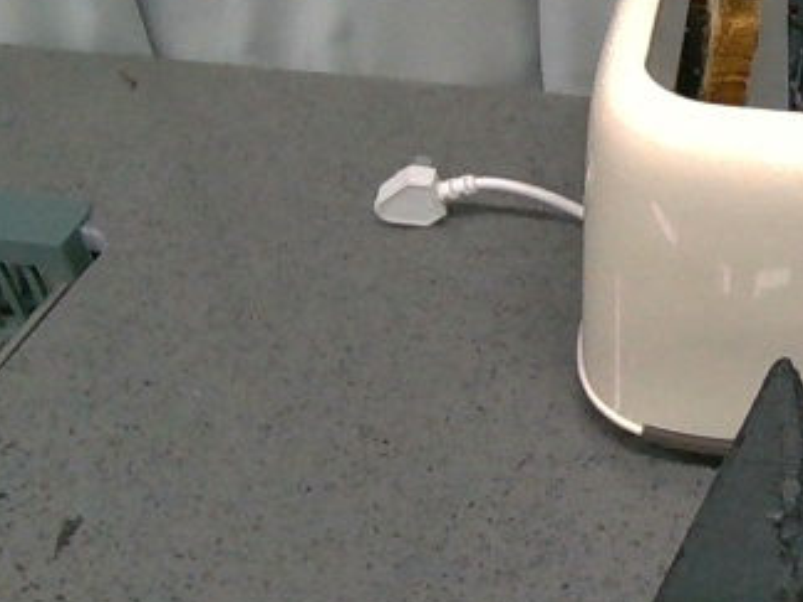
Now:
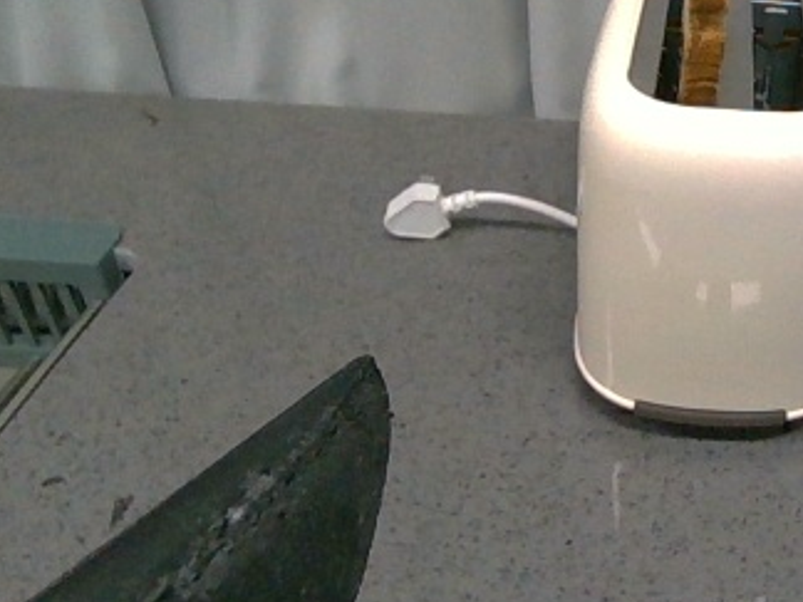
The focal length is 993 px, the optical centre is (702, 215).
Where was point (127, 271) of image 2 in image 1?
[95, 252]
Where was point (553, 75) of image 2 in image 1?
[564, 44]
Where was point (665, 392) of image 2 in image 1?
[677, 417]
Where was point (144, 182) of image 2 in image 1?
[119, 152]
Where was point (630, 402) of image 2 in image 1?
[638, 427]
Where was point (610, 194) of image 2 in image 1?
[622, 196]
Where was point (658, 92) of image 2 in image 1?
[679, 82]
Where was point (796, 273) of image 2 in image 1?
out of view
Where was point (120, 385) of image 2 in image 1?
[77, 385]
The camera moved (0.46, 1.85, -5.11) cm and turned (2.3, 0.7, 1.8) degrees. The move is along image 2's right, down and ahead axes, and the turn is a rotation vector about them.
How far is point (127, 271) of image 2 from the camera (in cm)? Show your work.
Same point in image 1: (95, 252)
Lens distortion: small
Without the rotation = (95, 252) rotated by (-2.3, -0.7, -1.8) degrees = (79, 312)
Disparity in x = 79 - 127 = -48 px
Pixels from centre = 79 - 702 = -623 px
Depth = (focal length * move right - pixels from centre * move ahead) / disparity = (993 * 0.46 - (-623) * (-5.11)) / (-48) = (456.78 - 3183.53) / (-48) = -2726.75 / (-48) = 56.8 cm
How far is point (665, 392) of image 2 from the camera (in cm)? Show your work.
Same point in image 1: (677, 417)
Lens distortion: small
Without the rotation = (677, 417) rotated by (-2.3, -0.7, -1.8) degrees = (672, 460)
Disparity in y = 460 - 392 = 68 px
Pixels from centre = 460 - 215 = 245 px
Depth = (focal length * move down - pixels from centre * move ahead) / disparity = (993 * 1.85 - 245 * (-5.11)) / 68 = (1837.05 - (-1251.95)) / 68 = 3089 / 68 = 45.4 cm
